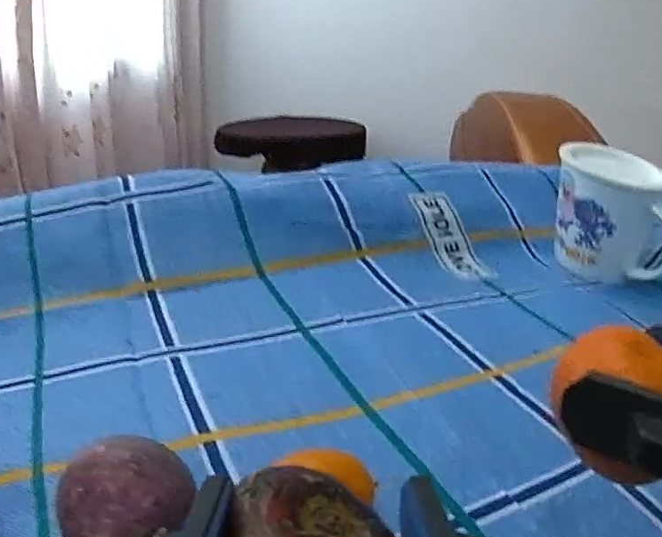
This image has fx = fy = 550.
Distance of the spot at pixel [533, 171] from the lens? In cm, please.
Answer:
About 51 centimetres.
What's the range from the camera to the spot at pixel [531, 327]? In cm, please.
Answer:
About 33 centimetres.
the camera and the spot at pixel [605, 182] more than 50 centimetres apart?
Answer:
No.
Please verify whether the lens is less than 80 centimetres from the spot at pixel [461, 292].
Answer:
Yes.
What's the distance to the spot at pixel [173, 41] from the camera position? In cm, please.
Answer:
About 208 centimetres.
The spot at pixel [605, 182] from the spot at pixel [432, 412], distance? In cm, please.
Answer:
About 24 centimetres.
